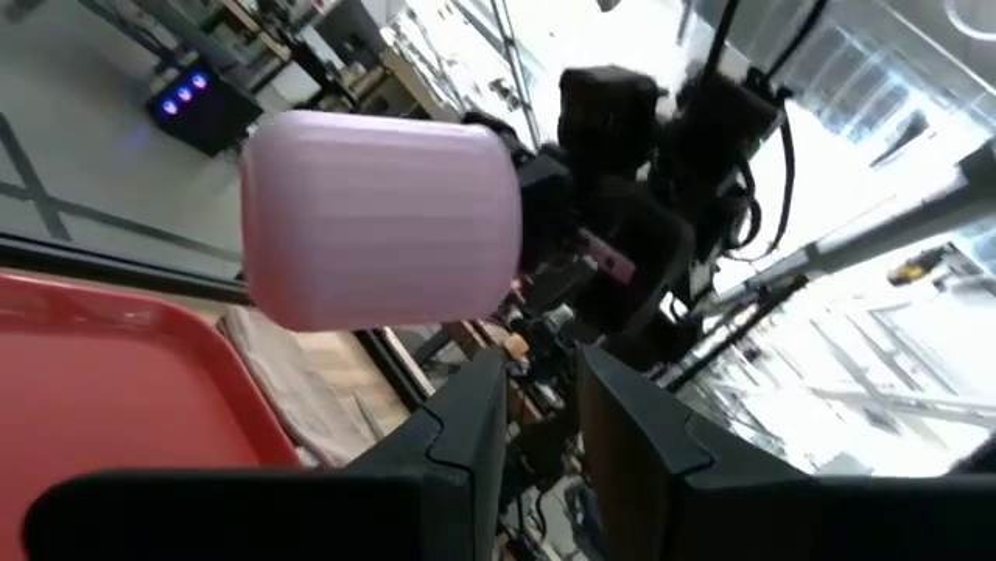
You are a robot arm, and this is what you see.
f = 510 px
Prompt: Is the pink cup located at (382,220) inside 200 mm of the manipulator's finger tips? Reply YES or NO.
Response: YES.

